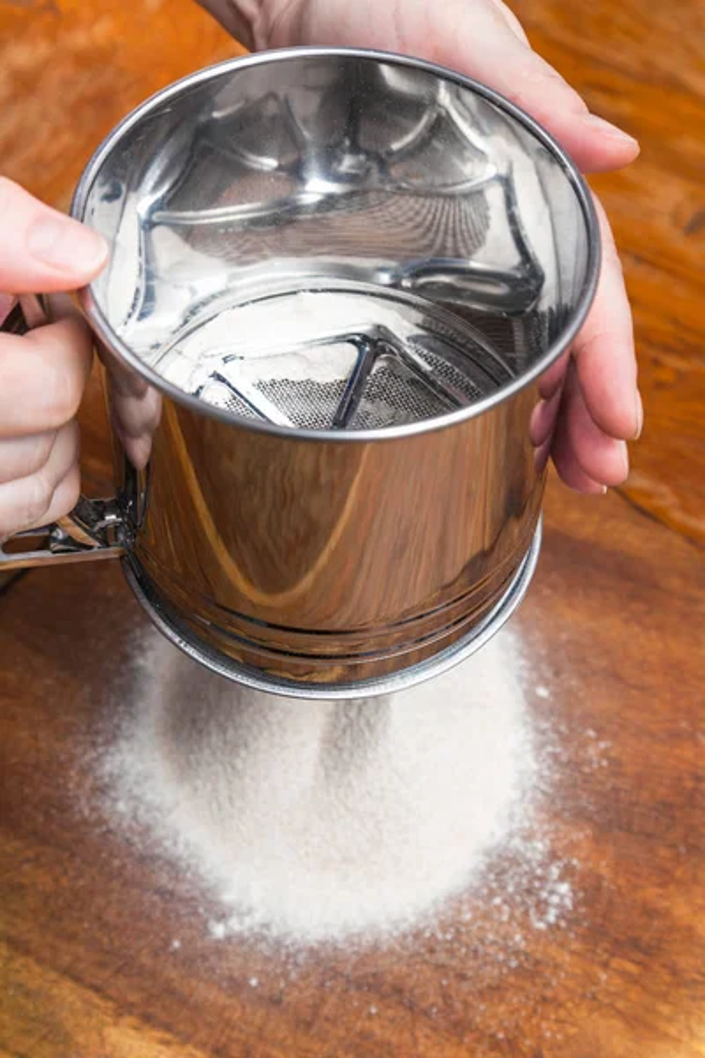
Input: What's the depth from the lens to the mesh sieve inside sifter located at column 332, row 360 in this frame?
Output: 44.9 cm
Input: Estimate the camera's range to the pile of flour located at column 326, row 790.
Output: 45.7 cm
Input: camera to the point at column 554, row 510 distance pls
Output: 50.6 cm
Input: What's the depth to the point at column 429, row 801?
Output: 45.9 cm
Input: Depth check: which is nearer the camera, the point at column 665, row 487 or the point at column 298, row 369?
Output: the point at column 298, row 369
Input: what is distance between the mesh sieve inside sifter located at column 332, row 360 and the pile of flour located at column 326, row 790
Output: 10.3 cm
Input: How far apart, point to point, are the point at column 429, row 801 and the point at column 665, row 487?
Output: 11.4 cm
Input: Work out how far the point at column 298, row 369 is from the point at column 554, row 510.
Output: 9.6 cm
